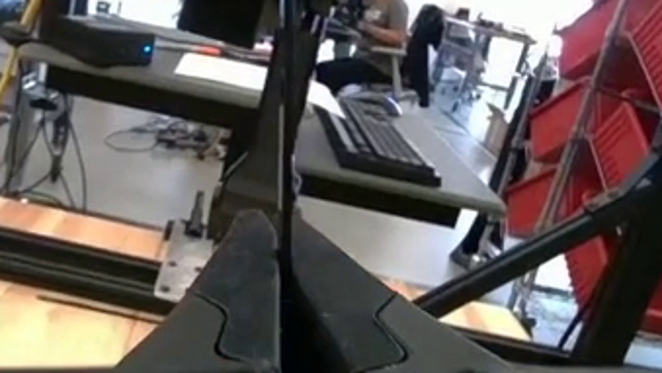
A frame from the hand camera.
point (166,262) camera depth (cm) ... 66.9
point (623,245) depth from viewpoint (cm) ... 65.9
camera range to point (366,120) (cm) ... 122.8
